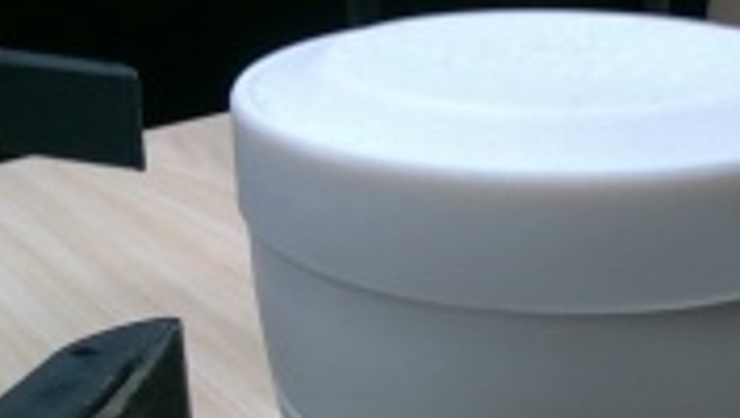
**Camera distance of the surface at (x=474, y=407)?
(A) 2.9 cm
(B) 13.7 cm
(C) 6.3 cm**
(C) 6.3 cm

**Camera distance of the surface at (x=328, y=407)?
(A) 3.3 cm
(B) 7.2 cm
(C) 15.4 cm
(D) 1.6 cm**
(B) 7.2 cm

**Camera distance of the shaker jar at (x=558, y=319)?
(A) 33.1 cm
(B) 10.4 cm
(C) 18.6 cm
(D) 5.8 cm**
(D) 5.8 cm

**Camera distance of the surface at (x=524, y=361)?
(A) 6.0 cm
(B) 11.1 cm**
(A) 6.0 cm

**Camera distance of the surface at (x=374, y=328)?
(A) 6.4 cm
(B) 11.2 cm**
(A) 6.4 cm

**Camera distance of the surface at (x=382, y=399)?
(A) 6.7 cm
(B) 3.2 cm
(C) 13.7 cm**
(A) 6.7 cm

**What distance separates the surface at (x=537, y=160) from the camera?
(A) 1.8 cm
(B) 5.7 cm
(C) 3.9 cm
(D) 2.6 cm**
(B) 5.7 cm

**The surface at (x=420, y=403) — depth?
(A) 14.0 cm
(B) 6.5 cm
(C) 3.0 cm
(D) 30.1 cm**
(B) 6.5 cm

